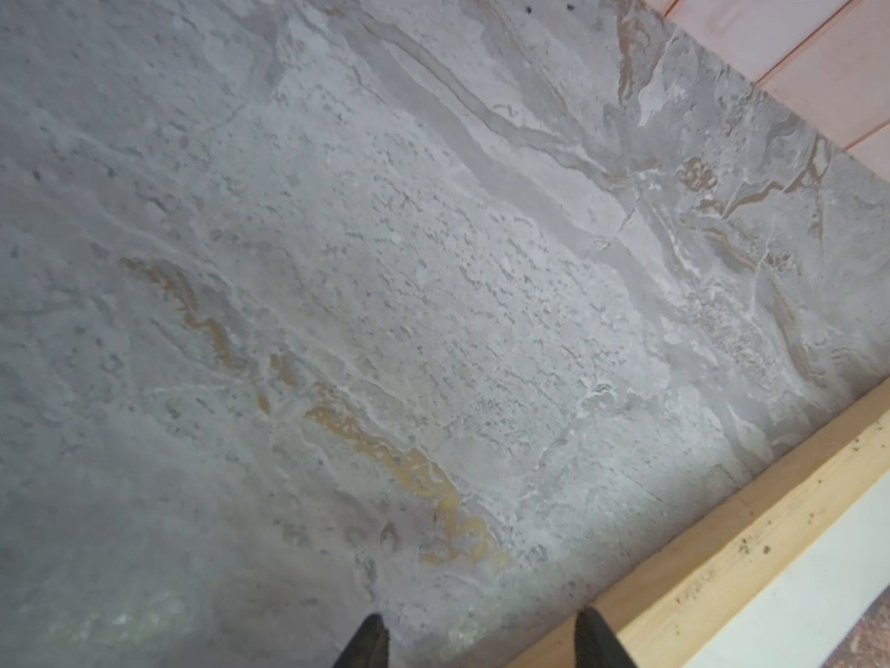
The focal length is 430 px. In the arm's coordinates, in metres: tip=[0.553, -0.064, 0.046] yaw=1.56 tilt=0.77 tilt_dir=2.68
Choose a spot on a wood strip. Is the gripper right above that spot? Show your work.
Wood strip: pixel (775, 519)
Spot straight below the gripper: (434, 606)
Gap right in the image ≈ 0.120 m
Gap up in the image ≈ 0.020 m
Image right, in the arm's axes = (cos(yaw), sin(yaw)) = (cos(1.56), sin(1.56)) = (0.011, 1.000)
Image up, in the arm's axes = (-sin(yaw), cos(yaw)) = (-1.000, 0.011)
Move = gap right × image right + gap up × image up = 0.120 × (0.011, 1.000) + 0.020 × (-1.000, 0.011) = (-0.019, 0.120) m
Goal = tip + move = (0.553, -0.064) + (-0.019, 0.120) = (0.534, 0.056) m
Length of the move = √((-0.019)² + 0.120²) = 0.121 m
Lined up (within 0.02 m)? 0.121 ≥ 0.02, so no
